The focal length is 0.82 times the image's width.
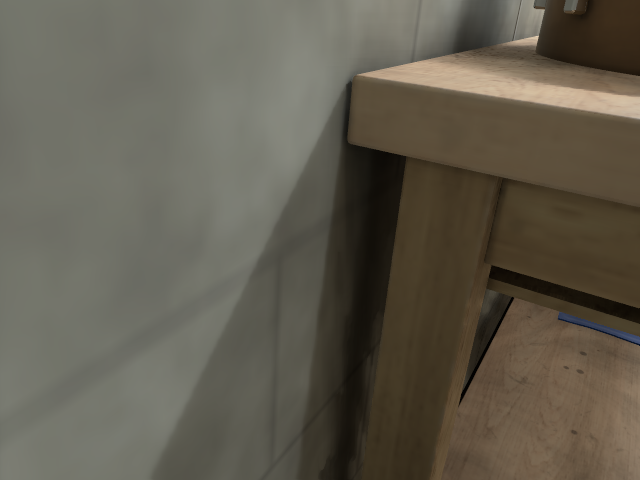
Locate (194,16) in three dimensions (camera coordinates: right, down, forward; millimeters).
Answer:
(-55, -98, 233)

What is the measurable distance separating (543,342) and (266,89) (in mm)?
1086

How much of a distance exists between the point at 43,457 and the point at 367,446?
371mm

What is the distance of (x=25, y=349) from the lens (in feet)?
0.673

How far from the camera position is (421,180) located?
40.7 cm

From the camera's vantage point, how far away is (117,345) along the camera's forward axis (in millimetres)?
248

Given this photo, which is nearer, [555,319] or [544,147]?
[544,147]

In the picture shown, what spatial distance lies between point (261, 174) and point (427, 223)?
0.529 feet

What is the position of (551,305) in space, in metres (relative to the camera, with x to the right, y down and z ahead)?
(0.201, 0.057, 0.461)

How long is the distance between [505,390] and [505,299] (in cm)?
69.9

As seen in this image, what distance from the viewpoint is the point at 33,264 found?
19.8 cm

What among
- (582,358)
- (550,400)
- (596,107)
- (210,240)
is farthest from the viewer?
(582,358)

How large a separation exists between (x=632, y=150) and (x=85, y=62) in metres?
0.282

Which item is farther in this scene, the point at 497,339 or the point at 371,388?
the point at 497,339

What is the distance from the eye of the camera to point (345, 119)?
385 millimetres

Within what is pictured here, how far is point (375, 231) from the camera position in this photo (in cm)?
50.2

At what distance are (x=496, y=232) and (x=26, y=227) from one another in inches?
13.03

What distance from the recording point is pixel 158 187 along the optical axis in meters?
0.242

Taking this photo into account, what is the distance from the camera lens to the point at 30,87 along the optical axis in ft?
0.586

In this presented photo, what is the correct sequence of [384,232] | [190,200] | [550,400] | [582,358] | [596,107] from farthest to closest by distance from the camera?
[582,358] > [550,400] > [384,232] > [596,107] > [190,200]

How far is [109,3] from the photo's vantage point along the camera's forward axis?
0.195m

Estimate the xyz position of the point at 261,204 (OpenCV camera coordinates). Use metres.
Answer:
(-0.035, -0.021, 0.320)

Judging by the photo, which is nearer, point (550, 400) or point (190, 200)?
point (190, 200)
